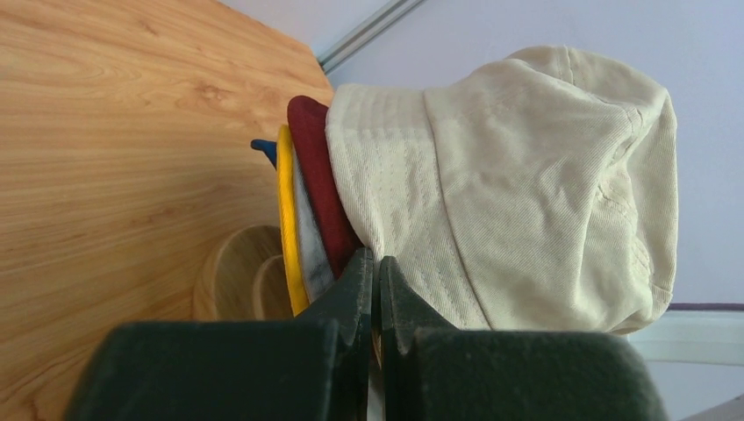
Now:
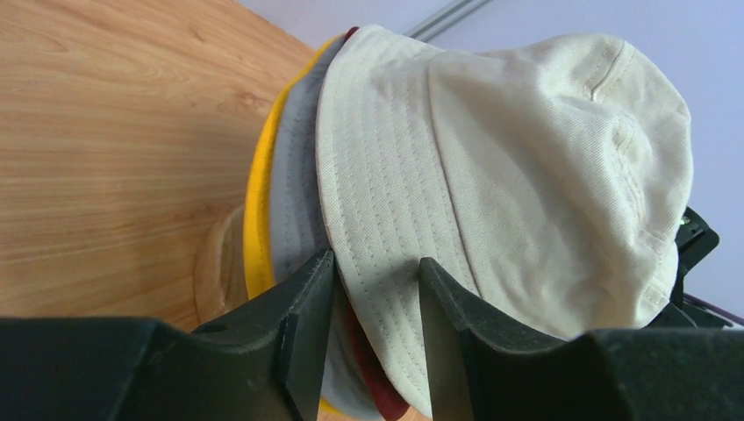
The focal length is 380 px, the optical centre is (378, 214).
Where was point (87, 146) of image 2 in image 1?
[25, 156]
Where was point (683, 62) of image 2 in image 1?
[660, 28]
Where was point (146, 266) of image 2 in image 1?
[101, 276]
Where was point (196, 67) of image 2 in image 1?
[149, 62]
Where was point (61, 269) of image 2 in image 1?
[2, 289]
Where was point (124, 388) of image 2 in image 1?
on the gripper
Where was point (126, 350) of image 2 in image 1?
on the gripper
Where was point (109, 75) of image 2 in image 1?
[47, 79]
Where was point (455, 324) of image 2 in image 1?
on the gripper
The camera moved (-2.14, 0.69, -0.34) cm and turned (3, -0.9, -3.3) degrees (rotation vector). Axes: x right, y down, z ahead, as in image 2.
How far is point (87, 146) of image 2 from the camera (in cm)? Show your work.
Same point in image 1: (25, 156)
Lens distortion: small
Corrected for the turn = (25, 156) rotated by (-3, 0.9, 3.3) degrees = (42, 157)
Shift in x = 42 - 87 = -45 px
Pixels from centre = 42 - 378 = -336 px
Depth = (focal length * move right - pixels from centre * move ahead) / shift = (380 * (-2.14) - (-336) * (-0.34)) / (-45) = (-813.2 - 114.24) / (-45) = -927.44 / (-45) = 20.6 cm
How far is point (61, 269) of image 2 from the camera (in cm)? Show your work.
Same point in image 1: (2, 289)
Lens distortion: small
Corrected for the turn = (2, 289) rotated by (-3, 0.9, 3.3) degrees = (6, 287)
Shift in x = 6 - 61 = -55 px
Pixels from centre = 6 - 378 = -372 px
Depth = (focal length * move right - pixels from centre * move ahead) / shift = (380 * (-2.14) - (-372) * (-0.34)) / (-55) = (-813.2 - 126.48) / (-55) = -939.68 / (-55) = 17.1 cm
